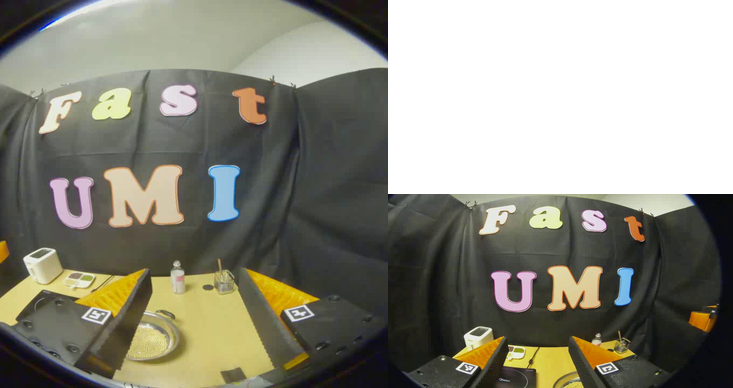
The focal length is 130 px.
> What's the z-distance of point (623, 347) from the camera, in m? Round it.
0.66 m
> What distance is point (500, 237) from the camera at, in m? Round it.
0.69 m
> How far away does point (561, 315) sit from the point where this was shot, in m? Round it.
0.78 m
